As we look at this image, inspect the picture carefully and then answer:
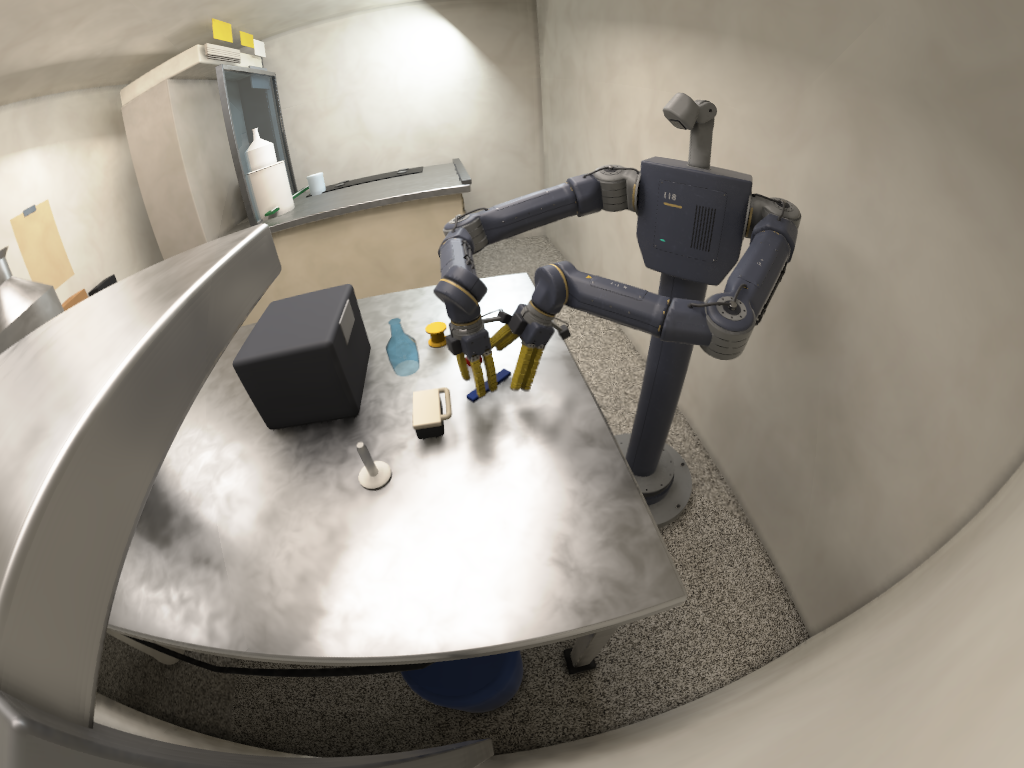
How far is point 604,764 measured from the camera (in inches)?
14.50

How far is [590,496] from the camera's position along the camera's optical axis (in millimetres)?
682

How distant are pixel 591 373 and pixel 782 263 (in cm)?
169.7

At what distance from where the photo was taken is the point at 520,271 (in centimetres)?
358.1

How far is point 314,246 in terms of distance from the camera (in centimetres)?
261.6

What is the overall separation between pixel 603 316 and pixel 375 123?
3.869 meters

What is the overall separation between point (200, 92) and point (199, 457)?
334.6cm

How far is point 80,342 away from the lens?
0.113m

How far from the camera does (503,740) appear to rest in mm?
922

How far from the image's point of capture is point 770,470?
4.392ft

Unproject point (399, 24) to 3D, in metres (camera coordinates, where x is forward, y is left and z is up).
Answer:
(2.555, 1.101, 3.519)

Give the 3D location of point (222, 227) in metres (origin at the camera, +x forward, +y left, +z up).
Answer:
(2.528, 2.495, 1.349)

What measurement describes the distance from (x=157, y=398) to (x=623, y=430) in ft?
6.676

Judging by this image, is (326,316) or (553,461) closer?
(553,461)

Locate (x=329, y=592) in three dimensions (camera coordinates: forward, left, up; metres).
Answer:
(0.546, 0.309, -0.353)

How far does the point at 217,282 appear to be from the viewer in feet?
0.504

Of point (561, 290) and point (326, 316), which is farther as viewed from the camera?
point (326, 316)

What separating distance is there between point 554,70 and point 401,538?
151.36 inches

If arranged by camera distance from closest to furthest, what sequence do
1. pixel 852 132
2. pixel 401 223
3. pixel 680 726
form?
pixel 680 726
pixel 852 132
pixel 401 223

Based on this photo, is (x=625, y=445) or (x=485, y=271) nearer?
(x=625, y=445)

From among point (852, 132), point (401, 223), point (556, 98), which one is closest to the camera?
point (852, 132)

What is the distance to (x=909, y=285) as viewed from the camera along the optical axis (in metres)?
0.617

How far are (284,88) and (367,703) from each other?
483.4cm
